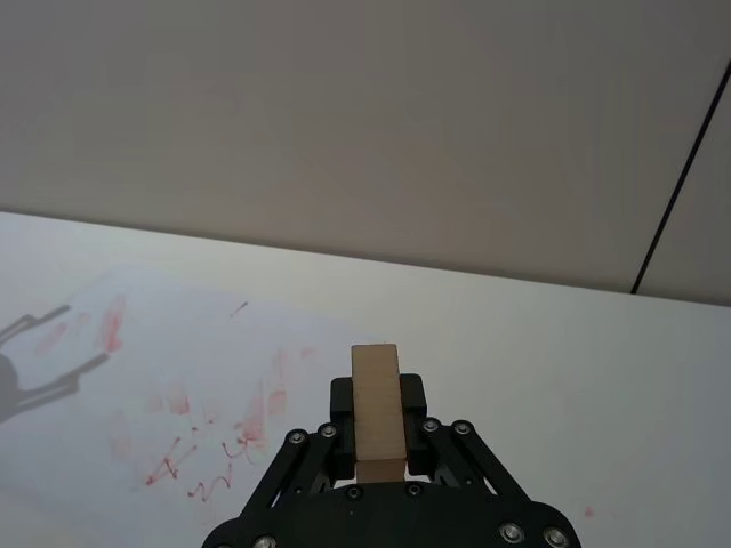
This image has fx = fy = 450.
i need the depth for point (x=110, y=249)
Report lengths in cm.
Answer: 47.6
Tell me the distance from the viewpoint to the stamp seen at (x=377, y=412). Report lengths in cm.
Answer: 15.5
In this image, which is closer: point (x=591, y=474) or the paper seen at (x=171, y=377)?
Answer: point (x=591, y=474)
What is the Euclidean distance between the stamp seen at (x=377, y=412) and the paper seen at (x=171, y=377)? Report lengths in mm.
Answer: 249
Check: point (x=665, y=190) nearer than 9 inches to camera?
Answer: no
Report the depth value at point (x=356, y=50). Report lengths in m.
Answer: 0.369
